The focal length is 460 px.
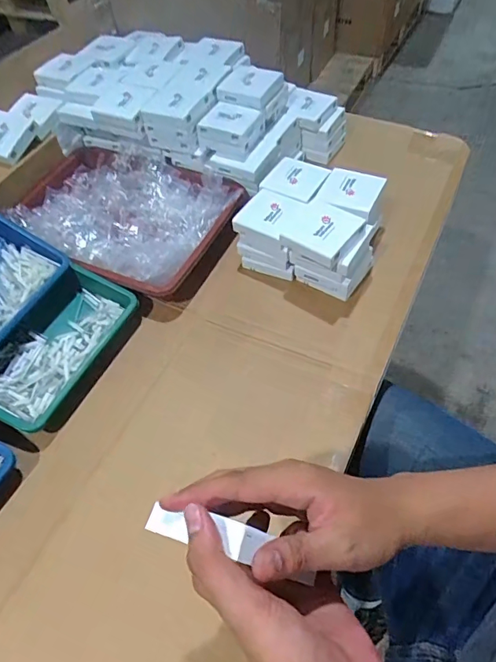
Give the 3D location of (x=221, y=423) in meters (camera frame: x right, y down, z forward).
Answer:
(-0.033, 0.117, 0.584)

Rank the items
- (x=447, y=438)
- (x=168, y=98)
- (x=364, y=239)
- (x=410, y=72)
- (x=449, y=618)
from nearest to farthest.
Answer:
1. (x=449, y=618)
2. (x=447, y=438)
3. (x=364, y=239)
4. (x=168, y=98)
5. (x=410, y=72)

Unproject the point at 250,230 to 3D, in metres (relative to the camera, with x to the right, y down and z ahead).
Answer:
(0.004, -0.144, 0.668)

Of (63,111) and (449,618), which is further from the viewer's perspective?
(63,111)

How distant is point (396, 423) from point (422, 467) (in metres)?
0.065

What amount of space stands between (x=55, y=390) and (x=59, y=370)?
1.04 inches

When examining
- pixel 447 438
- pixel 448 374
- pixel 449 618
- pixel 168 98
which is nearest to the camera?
pixel 449 618

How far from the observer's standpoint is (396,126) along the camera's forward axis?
0.896m

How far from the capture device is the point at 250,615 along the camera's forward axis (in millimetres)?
241

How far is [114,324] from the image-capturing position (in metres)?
0.652

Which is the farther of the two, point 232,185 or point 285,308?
point 232,185

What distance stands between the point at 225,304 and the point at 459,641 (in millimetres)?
480

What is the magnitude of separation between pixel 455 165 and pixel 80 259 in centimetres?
67.9

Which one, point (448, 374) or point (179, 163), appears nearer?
point (179, 163)

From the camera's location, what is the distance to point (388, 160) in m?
0.895

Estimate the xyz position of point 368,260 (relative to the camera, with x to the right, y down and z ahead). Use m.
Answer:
(0.176, -0.103, 0.679)

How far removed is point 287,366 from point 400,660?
13.36 inches

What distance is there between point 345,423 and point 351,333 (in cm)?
14.0

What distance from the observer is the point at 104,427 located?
0.571m

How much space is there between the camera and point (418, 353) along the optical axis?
144.3 cm

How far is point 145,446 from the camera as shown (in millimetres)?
572

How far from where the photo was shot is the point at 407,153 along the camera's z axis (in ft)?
2.872

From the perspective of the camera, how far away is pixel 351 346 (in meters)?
0.640
